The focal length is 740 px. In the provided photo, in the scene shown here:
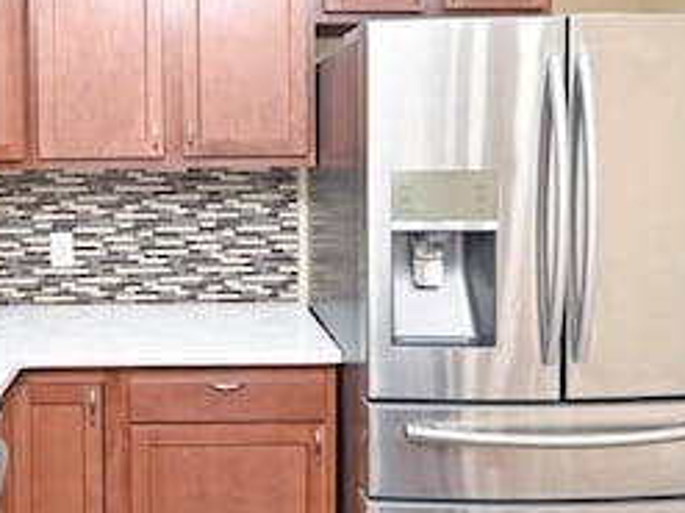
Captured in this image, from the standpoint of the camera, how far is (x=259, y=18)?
92.2 inches

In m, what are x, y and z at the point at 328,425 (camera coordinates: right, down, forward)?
(-0.06, 0.46, 2.14)

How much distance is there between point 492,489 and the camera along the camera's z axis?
196 cm

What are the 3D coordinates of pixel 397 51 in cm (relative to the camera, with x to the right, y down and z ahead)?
(12, -50, 179)

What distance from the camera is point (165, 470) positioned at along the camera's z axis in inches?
81.6

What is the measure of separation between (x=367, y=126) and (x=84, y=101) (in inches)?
39.1

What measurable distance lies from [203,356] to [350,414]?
0.42 metres

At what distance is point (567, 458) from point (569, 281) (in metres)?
0.43

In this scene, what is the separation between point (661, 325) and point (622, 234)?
24 cm

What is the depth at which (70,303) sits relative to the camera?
8.48 ft

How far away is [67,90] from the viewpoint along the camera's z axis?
2.22m

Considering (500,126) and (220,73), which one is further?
(220,73)

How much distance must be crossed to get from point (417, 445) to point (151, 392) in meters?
0.71

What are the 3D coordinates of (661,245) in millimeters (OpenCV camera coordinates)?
(718, -41, 1951)

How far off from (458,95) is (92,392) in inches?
48.8

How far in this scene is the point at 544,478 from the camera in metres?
1.97

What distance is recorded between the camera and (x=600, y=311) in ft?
6.34

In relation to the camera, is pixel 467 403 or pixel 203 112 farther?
pixel 203 112

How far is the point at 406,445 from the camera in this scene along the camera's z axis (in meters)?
1.93

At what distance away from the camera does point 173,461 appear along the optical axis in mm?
2074

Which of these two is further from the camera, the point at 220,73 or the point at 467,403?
the point at 220,73
